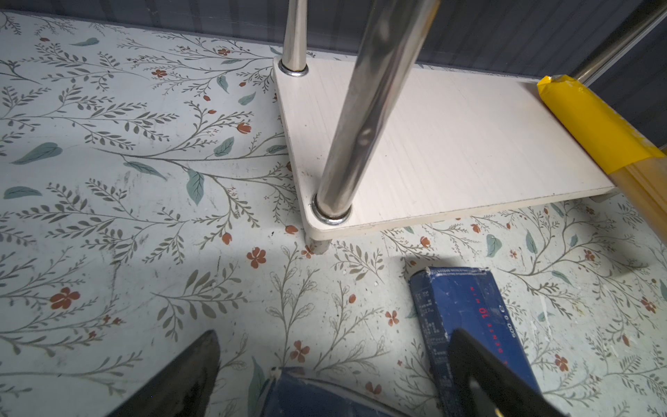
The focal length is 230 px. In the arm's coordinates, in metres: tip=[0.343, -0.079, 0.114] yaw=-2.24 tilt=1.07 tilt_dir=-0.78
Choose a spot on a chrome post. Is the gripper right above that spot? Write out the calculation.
Chrome post: pixel (399, 19)
Going straight down, the gripper lands at: (305, 360)
Gap right in the picture ≈ 0.007 m
Gap up in the picture ≈ 0.077 m
Picture right, in the arm's axes = (cos(yaw), sin(yaw)) = (cos(-2.24), sin(-2.24)) = (-0.620, -0.784)
Picture up, in the arm's axes = (-sin(yaw), cos(yaw)) = (0.784, -0.620)
Move = gap right · picture right + gap up · picture up = 0.007 · (-0.620, -0.784) + 0.077 · (0.784, -0.620) = (0.056, -0.053) m
Target = tip + move = (0.343, -0.079) + (0.056, -0.053) = (0.399, -0.132) m
Distance to move = √(0.056² + (-0.053)²) = 0.077 m
Lined up (within 0.02 m)? 0.077 ≥ 0.02, so no
